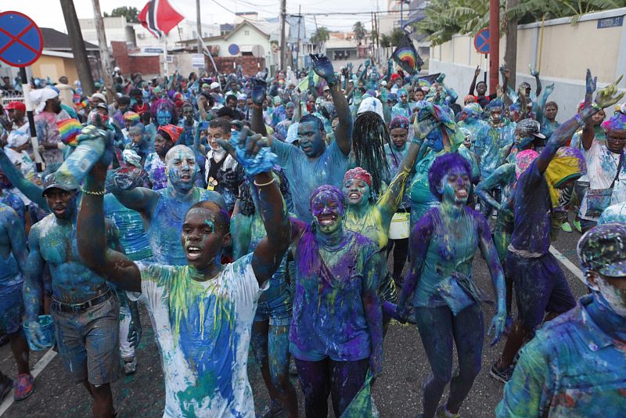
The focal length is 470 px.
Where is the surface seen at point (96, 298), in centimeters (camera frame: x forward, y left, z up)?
(338, 156, -65)

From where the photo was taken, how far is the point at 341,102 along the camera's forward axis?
13.4 feet

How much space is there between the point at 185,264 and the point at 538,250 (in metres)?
2.80

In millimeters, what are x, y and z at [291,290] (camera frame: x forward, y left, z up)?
(3482, 160, -601)

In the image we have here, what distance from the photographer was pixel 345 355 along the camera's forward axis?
9.15ft

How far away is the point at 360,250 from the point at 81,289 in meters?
2.02

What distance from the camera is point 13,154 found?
635 centimetres

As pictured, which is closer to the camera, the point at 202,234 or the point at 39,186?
the point at 202,234

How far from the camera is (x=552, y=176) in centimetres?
371

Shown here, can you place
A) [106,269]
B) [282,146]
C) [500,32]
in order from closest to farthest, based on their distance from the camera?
[106,269], [282,146], [500,32]

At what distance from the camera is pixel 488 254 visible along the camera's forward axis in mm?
3143

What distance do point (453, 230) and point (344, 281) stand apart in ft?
2.85

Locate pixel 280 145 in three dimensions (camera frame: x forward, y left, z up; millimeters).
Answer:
(4281, 296, 581)

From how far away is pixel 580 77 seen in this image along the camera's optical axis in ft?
44.1

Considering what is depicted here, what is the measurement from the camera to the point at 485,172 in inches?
291

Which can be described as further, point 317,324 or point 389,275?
point 389,275

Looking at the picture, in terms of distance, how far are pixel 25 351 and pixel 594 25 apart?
566 inches

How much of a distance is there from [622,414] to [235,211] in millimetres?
2640

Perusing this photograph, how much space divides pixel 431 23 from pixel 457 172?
3110 cm

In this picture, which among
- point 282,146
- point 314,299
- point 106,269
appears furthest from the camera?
point 282,146

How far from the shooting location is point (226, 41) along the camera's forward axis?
6238 centimetres

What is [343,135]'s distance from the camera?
4.14m

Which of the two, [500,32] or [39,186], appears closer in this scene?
[39,186]
